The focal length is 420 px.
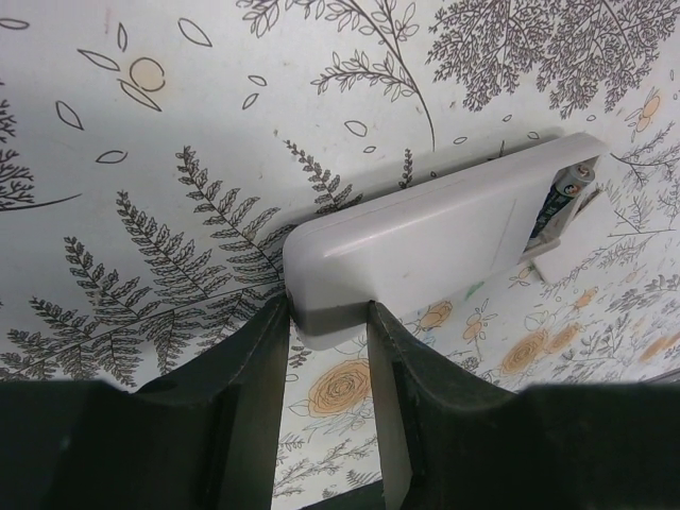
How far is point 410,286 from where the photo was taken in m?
0.151

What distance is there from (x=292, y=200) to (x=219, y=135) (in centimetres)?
3.1

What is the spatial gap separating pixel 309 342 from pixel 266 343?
0.044 m

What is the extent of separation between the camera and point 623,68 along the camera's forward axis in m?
0.164

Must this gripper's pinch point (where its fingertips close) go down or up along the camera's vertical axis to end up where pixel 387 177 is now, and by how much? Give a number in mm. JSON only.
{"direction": "up", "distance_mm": 45}

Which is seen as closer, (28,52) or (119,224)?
(28,52)

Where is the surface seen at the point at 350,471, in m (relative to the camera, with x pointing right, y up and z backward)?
(0.012, -0.135, -0.263)

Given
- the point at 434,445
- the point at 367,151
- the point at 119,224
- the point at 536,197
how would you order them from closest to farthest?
1. the point at 434,445
2. the point at 119,224
3. the point at 367,151
4. the point at 536,197

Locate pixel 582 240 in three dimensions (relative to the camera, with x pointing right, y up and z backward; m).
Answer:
(0.139, 0.010, -0.228)

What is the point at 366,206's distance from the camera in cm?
13.2

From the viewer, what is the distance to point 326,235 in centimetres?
12.3

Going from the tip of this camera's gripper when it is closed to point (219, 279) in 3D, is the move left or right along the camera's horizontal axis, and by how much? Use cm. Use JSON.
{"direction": "left", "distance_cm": 3.5}

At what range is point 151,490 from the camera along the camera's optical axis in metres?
0.049

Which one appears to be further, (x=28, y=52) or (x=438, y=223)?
(x=438, y=223)

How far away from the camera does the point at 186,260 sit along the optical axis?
12.5 centimetres

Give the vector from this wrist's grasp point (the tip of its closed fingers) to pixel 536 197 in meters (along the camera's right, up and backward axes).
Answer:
(0.077, 0.041, -0.003)

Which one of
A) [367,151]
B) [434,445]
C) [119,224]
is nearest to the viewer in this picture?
[434,445]

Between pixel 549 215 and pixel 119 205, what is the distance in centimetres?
15.6

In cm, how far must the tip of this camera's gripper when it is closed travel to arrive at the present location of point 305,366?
4.4

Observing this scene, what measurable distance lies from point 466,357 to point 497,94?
0.157 metres

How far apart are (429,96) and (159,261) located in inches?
3.82

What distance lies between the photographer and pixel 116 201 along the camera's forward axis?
10.6 centimetres

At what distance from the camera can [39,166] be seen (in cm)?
9.4

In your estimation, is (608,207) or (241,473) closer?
(241,473)

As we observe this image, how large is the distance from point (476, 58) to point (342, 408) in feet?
0.554

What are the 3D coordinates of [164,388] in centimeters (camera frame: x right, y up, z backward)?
(-2.8, -2.2, -7.0)

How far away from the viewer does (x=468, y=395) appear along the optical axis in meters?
0.067
